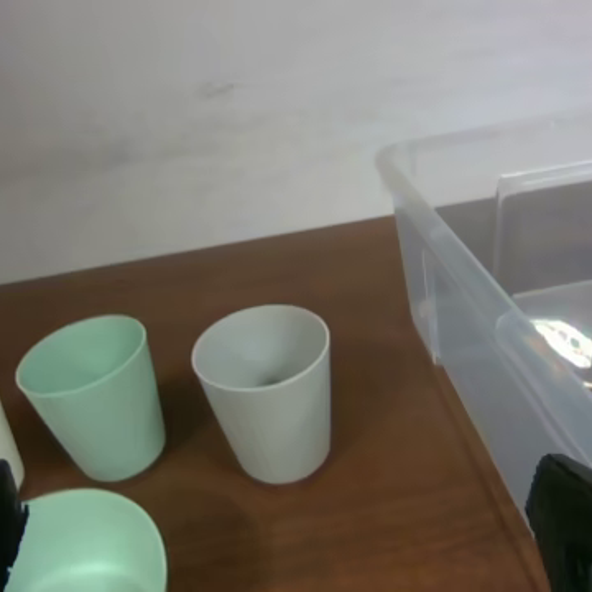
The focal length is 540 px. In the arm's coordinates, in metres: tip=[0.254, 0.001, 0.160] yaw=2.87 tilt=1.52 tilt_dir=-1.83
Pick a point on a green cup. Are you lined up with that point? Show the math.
Green cup: at (102, 425)
Going straight down, the gripper lands: below the image
Error right in the image: about -0.122 m
Error up in the image: about 0.161 m
Image right, in the arm's axes = (cos(yaw), sin(yaw)) = (cos(2.87), sin(2.87)) = (-0.963, 0.268)
Image up, in the arm's axes = (-sin(yaw), cos(yaw)) = (-0.268, -0.963)
Move = error right * image right + error up * image up = -0.122 * (-0.963, 0.268) + 0.161 * (-0.268, -0.963) = (0.074, -0.188) m
New position = tip + move = (0.254, 0.001) + (0.074, -0.188) = (0.328, -0.187) m
Length of the move = sqrt(0.074^2 + (-0.188)^2) = 0.202 m
Lined up (within 0.02 m)? 0.202 >= 0.02, so no
